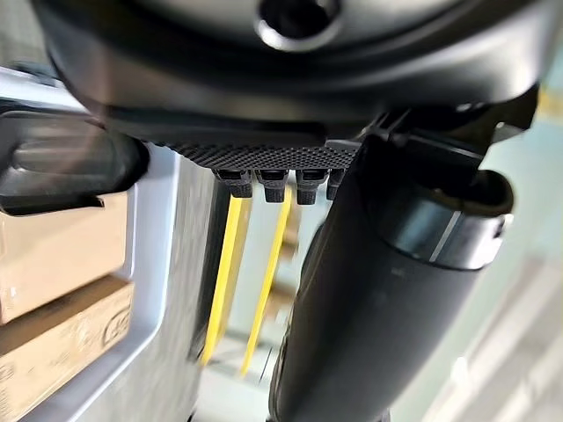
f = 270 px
The spot at pixel (120,112) appears at a camera distance of 5.5 cm.
The spot at pixel (339,161) appears at a camera distance of 8.8 cm.
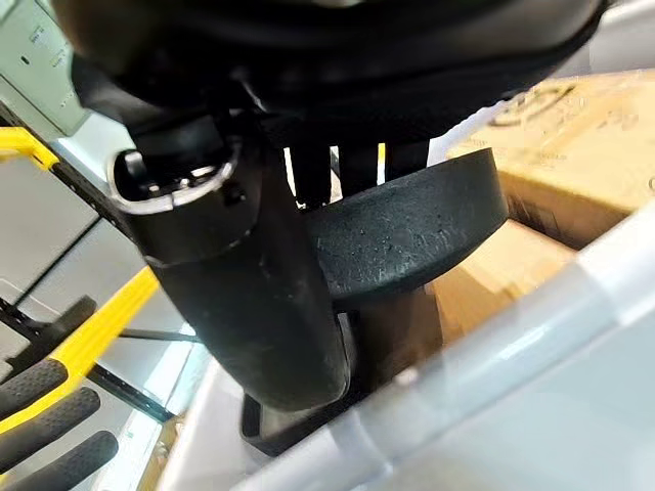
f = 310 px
The spot at pixel (311,313) appears at a camera distance of 6.7 cm.
The spot at pixel (638,278) appears at a camera distance of 11.9 cm.
